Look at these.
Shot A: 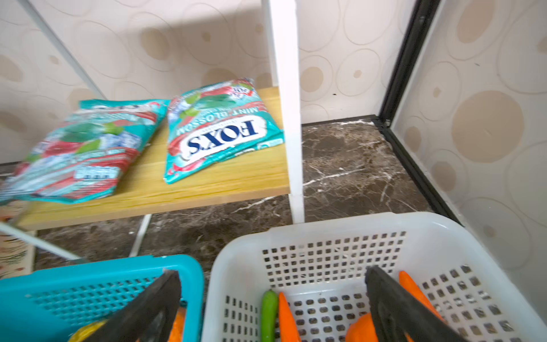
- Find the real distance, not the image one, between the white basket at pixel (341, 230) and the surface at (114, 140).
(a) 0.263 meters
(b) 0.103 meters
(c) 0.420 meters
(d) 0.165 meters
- a
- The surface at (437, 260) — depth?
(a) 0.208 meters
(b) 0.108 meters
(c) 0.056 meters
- a
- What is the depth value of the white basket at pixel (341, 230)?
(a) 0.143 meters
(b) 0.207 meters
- b
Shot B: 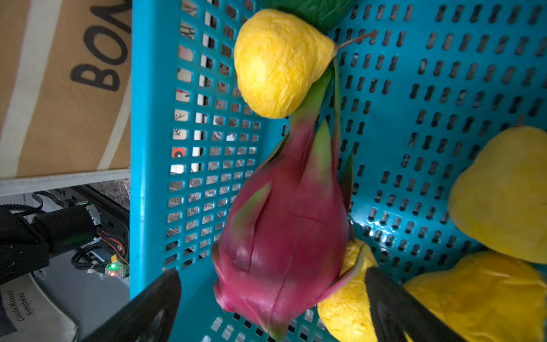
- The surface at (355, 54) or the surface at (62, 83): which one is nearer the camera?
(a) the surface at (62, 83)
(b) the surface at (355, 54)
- a
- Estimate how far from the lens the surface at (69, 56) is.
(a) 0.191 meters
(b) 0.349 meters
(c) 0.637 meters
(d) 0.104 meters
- d
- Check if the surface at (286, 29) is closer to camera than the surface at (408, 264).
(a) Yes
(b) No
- a
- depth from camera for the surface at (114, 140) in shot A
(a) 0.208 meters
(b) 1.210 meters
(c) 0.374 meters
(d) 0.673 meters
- a
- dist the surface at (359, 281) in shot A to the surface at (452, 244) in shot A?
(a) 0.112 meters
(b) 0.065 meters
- a
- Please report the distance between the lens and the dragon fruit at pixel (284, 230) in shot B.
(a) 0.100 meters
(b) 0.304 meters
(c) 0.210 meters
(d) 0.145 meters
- a
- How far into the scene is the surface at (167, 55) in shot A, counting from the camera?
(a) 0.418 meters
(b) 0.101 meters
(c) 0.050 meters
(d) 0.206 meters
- a
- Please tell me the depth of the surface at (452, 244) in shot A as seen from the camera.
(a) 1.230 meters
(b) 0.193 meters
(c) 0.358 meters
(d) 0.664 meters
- b
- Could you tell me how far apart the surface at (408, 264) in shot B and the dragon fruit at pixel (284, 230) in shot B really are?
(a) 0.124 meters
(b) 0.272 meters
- a
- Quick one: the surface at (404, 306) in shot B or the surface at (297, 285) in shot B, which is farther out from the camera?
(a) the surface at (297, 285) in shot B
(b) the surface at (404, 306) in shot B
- a
